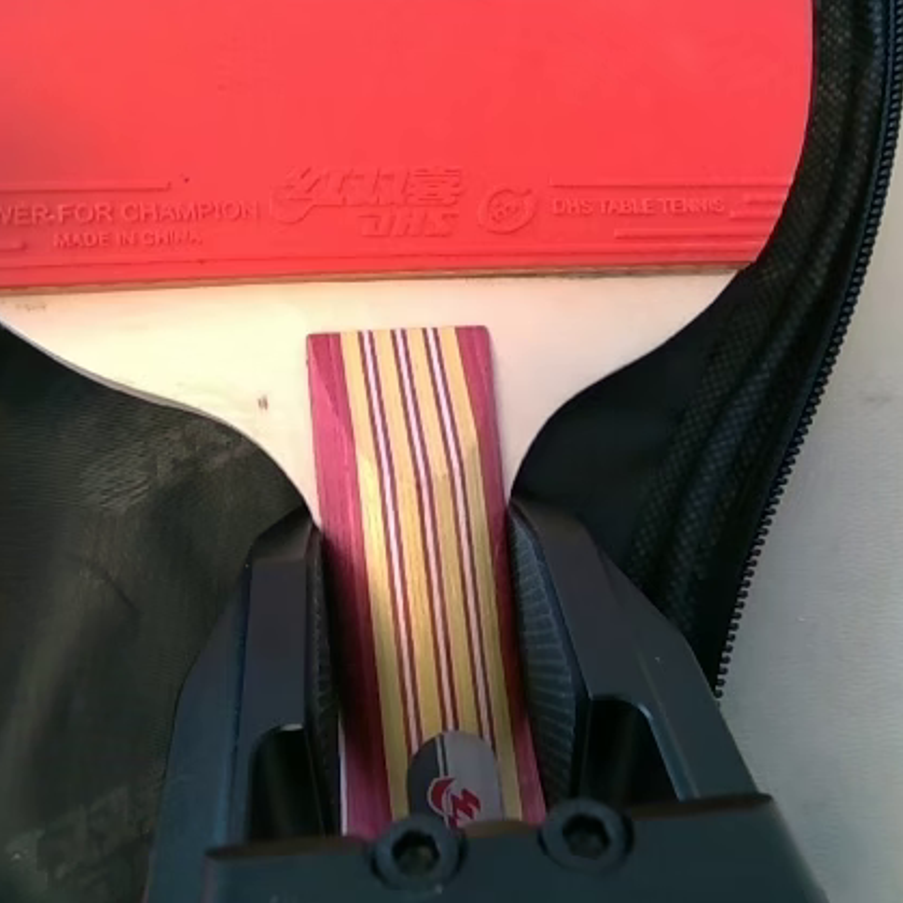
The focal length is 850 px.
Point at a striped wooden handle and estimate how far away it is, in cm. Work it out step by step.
Pixel: (406, 479)
Edge pixels: (398, 330), (438, 733)
Size in pixels = √((438 − 398)² + (733 − 330)²) = 405 px
Physical size ≈ 5.5 cm
Depth = focal length × physical size / size in pixels = 850 × 5.5 / 405 = 11.5 cm
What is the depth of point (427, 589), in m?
0.112
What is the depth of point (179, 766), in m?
0.077
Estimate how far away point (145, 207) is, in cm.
11.3
